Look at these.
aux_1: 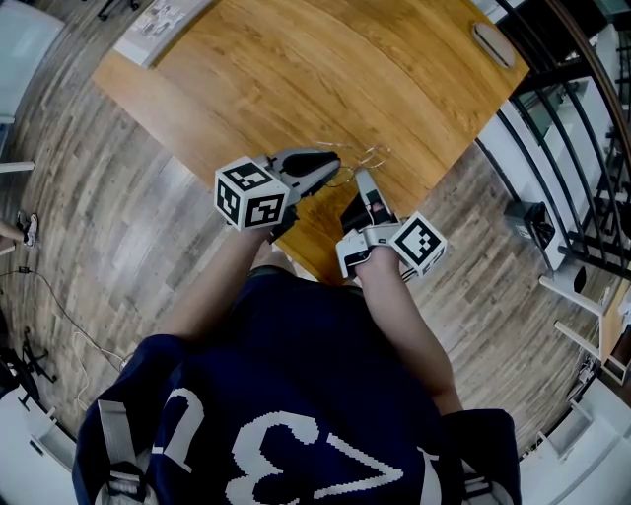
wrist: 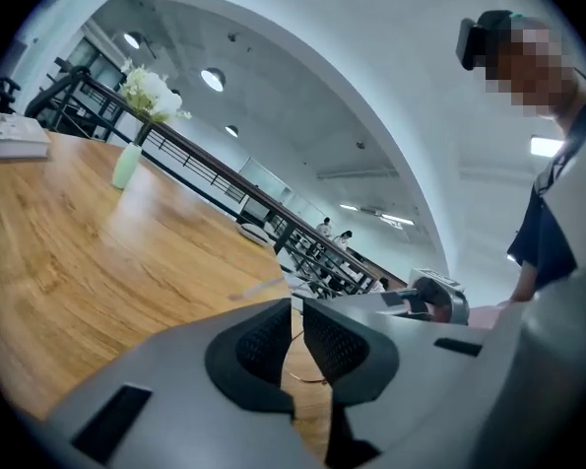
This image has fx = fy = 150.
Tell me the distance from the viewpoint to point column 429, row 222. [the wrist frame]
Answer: About 1.738 metres.
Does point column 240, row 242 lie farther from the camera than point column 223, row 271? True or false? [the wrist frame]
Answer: True.
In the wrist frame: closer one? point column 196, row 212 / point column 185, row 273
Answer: Point column 185, row 273.
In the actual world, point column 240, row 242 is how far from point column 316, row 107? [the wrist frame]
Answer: About 3.721 metres.
